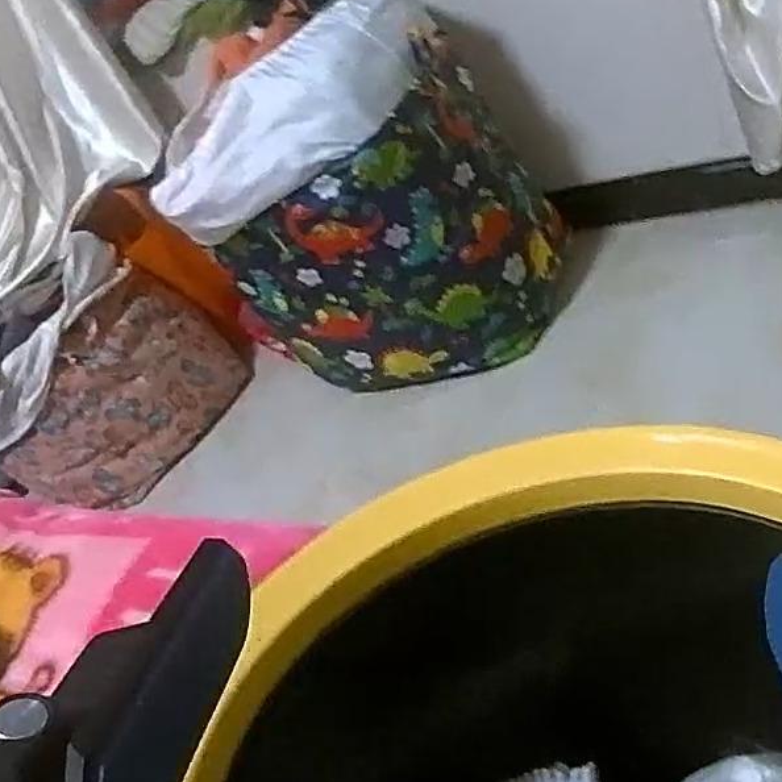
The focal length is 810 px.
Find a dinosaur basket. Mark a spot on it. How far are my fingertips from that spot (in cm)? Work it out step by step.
Where the fingertips would meet: pixel (515, 569), depth ≈ 12.9 cm
Dinosaur basket: pixel (415, 263), depth ≈ 117.8 cm
Ahead = object depth - fingertip depth = 117.8 - 12.9 = 104.9 cm
Right of the fingertips ≈ -13.8 cm
Down from the fingertips ≈ -15.8 cm
Total distance = √(ahead² + right² + down²) = √(104.9² + (-13.8)² + (-15.8)²) = 107.0 cm
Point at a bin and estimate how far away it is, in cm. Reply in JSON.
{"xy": [547, 602], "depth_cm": 29.9}
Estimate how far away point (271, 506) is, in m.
1.247
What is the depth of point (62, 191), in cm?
156.1
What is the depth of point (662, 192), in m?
1.454
